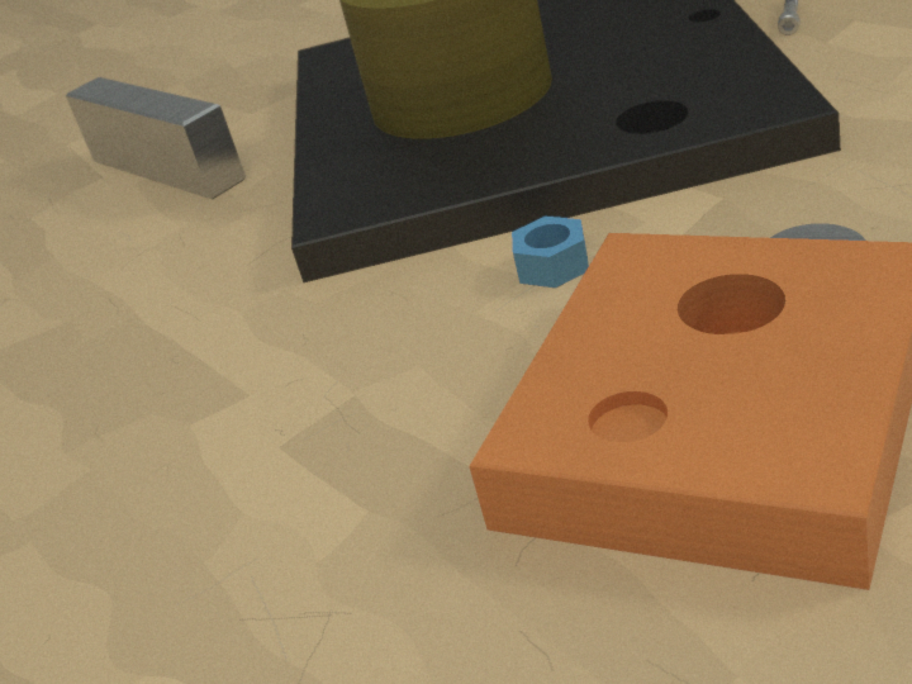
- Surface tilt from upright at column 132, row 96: 90 degrees
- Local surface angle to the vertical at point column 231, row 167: 0 degrees
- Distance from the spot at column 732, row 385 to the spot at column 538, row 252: 7.5 cm
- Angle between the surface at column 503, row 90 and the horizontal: 90 degrees
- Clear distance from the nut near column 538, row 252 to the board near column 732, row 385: 1.2 cm
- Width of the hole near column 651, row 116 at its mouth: 1.8 cm
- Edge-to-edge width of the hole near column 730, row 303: 2.0 cm
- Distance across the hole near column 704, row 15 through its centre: 0.9 cm
